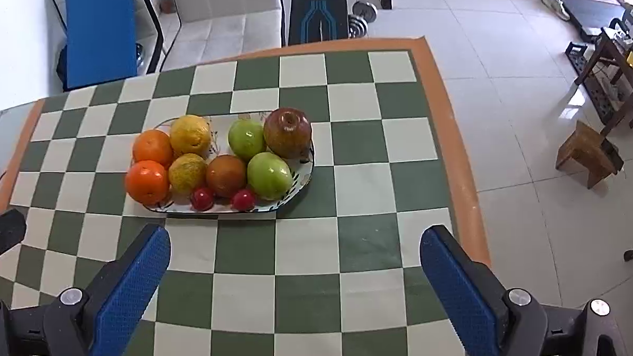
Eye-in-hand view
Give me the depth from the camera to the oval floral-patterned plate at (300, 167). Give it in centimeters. 43.4 centimeters
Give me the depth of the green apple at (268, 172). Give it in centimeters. 39.5 centimeters
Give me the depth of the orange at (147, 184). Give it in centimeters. 39.1 centimeters
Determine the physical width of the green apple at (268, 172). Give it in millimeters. 59 millimeters
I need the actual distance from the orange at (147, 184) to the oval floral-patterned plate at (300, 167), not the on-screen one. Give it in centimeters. 20.4 centimeters
